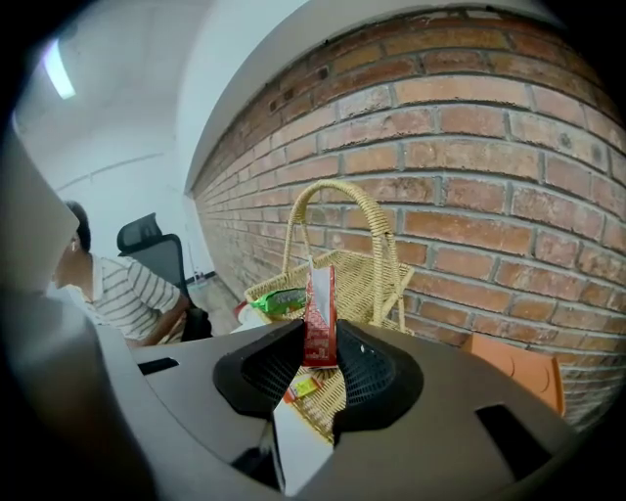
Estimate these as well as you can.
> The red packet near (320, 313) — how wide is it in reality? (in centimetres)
2.3 cm
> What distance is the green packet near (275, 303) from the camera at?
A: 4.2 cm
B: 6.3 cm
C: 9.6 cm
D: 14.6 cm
D
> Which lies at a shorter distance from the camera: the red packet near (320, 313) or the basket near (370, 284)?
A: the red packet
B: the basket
A
